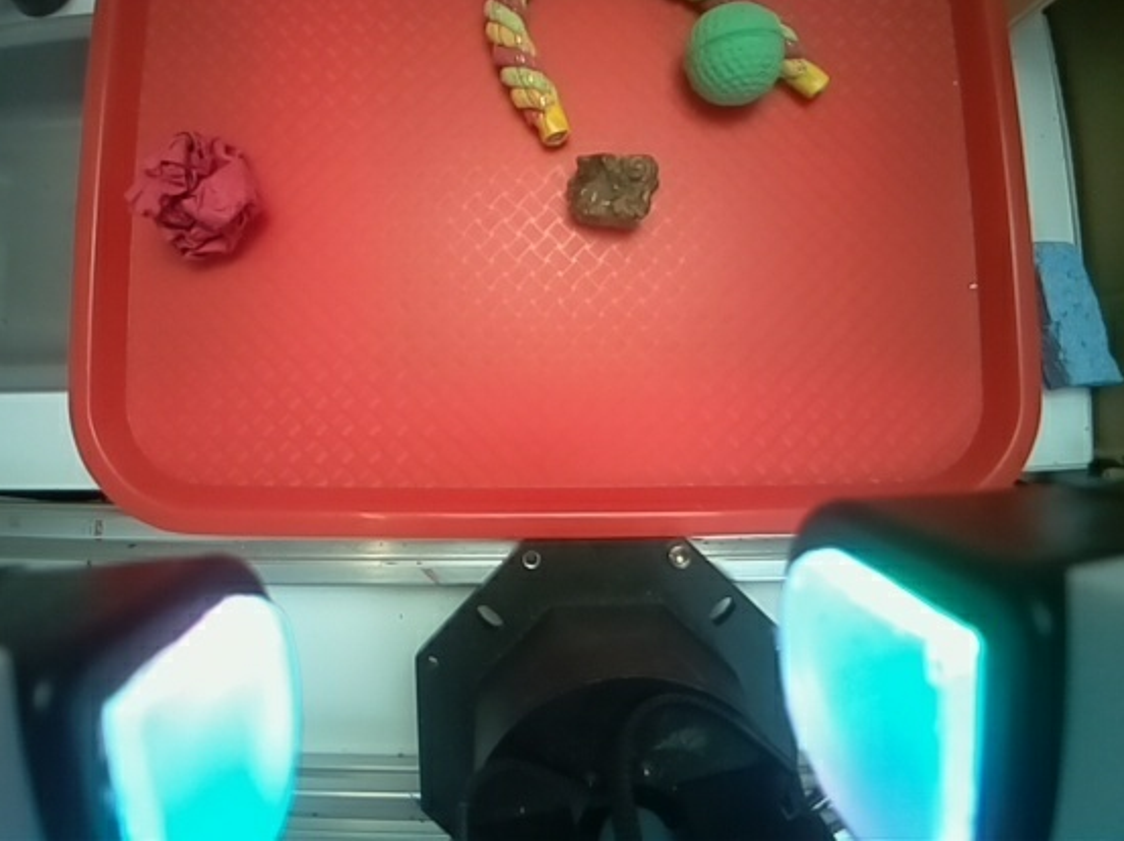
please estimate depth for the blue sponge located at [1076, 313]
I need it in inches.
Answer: I'd estimate 11.2 inches.
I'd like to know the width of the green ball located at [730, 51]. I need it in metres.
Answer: 0.040 metres wide.
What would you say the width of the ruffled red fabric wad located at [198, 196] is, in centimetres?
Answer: About 4.6 centimetres, judging by the image.
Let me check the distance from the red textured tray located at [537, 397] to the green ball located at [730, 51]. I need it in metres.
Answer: roughly 0.163 metres
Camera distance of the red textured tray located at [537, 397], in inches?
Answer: 11.4 inches from the camera.
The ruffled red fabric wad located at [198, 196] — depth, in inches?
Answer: 10.3 inches from the camera.
